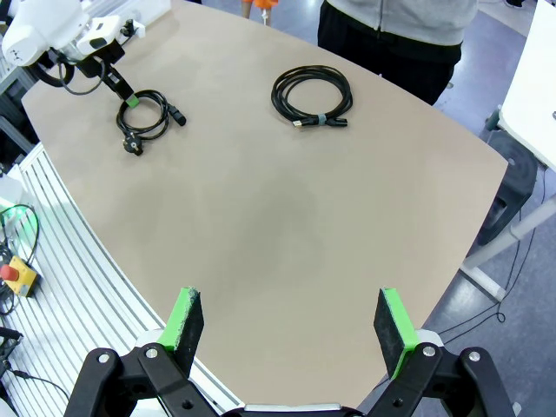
The distance from the camera to the surface at (471,51) is 185.0 cm.
Looking through the camera, the surface at (354,355) is about 38.7 cm away.
Ranking the surface at (510,305) and the surface at (345,67) by depth, the farther comes out as the surface at (510,305).
In this photo, of the surface at (309,74) and the surface at (112,246), the more distant one is the surface at (309,74).
The distance of the surface at (345,67) from the surface at (510,305) is about 131.8 cm.
